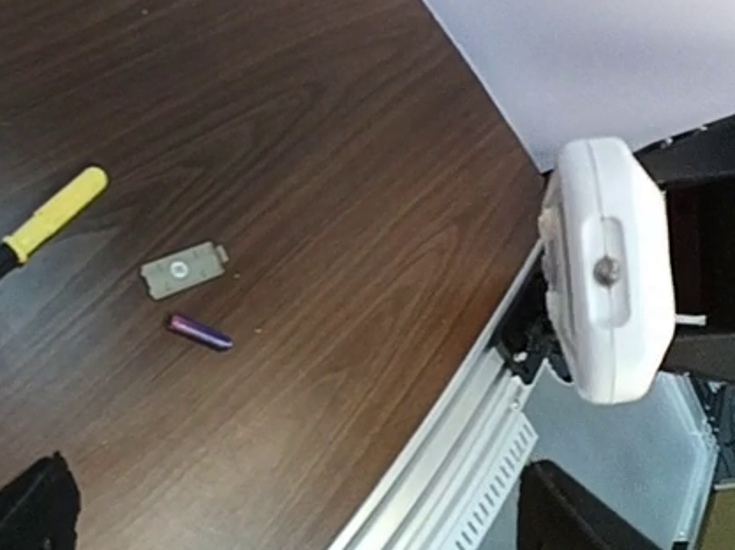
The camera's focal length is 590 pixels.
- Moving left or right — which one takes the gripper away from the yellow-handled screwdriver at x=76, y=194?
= right
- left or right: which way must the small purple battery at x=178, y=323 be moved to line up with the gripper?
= right
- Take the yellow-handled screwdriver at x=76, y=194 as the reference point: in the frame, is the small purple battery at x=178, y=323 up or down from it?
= down
